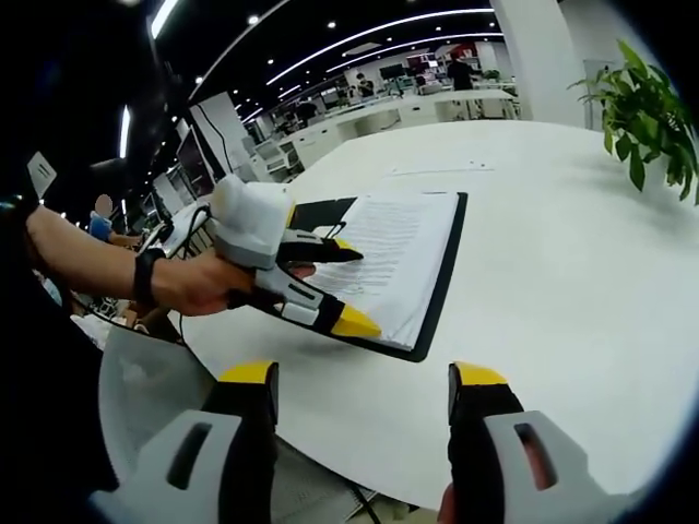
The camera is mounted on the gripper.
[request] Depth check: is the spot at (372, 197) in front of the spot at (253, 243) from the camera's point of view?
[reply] No.
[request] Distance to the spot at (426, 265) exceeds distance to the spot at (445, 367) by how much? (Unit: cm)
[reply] 8.7
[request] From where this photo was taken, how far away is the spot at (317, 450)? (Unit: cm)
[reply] 16.6
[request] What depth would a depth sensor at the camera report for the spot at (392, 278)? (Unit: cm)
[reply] 28.0
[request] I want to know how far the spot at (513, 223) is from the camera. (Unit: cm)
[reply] 28.5
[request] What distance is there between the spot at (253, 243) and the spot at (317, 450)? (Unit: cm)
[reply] 20.0
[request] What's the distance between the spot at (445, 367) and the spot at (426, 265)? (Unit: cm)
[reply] 12.9
